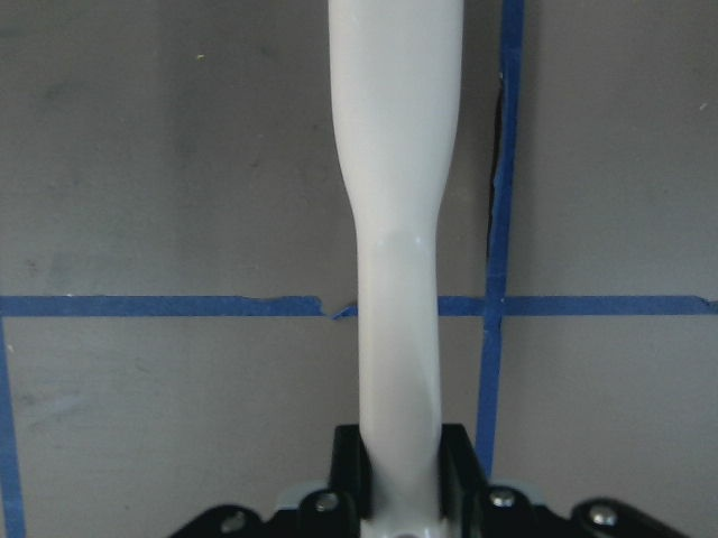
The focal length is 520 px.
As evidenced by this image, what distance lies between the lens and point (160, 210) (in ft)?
0.772

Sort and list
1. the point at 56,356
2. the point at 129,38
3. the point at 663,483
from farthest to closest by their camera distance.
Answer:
the point at 663,483 → the point at 56,356 → the point at 129,38

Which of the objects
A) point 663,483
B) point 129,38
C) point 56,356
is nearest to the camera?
point 129,38

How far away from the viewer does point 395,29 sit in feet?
0.510

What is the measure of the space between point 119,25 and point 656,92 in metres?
0.238

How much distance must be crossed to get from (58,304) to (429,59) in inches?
7.87

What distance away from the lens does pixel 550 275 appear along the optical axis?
0.247 m

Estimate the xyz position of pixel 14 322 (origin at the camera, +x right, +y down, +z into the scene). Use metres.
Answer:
(-0.165, 0.027, 0.242)

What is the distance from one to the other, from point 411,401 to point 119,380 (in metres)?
0.168

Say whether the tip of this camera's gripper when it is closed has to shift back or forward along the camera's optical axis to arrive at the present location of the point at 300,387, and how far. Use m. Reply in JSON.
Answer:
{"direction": "forward", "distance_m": 0.095}

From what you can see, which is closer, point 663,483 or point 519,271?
point 519,271

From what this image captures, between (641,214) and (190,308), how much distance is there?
0.714 ft

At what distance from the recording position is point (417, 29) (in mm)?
157

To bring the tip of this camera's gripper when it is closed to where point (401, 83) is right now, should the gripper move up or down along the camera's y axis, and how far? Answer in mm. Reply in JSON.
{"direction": "up", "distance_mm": 115}

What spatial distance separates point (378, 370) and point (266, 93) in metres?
0.141

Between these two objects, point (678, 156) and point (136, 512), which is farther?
point (136, 512)

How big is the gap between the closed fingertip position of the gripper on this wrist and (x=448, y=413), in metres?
0.106

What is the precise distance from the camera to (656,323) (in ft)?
0.840

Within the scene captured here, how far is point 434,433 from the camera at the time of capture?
0.149 metres

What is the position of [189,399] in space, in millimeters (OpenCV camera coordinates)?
(-86, 66, 253)

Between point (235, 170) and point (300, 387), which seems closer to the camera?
point (235, 170)

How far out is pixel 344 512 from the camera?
0.357 feet

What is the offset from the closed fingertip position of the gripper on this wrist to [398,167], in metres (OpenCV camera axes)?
(-0.001, -0.089, -0.005)

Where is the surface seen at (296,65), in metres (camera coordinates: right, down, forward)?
(-0.030, -0.087, 0.226)

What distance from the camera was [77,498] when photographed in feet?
0.855

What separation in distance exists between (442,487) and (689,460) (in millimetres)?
199

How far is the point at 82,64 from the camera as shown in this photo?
0.729 feet
